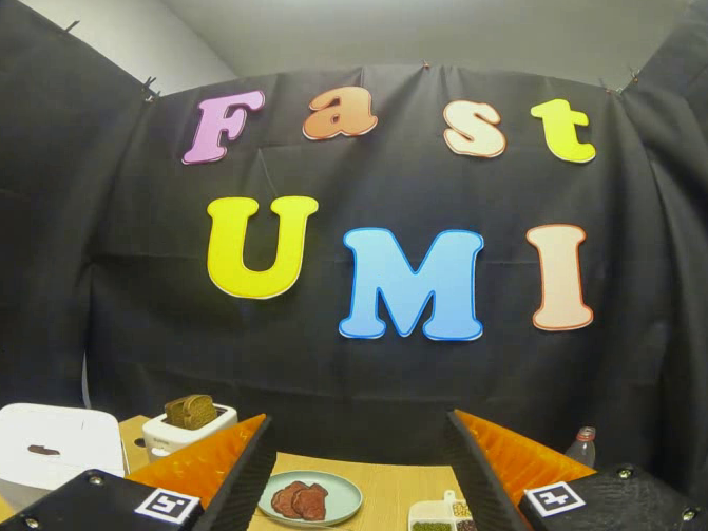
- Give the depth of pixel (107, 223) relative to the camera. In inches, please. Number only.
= 37.6
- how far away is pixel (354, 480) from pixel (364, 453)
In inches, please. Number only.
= 5.6
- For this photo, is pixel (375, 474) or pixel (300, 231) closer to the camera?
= pixel (375, 474)
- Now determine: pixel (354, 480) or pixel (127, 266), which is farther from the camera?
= pixel (127, 266)
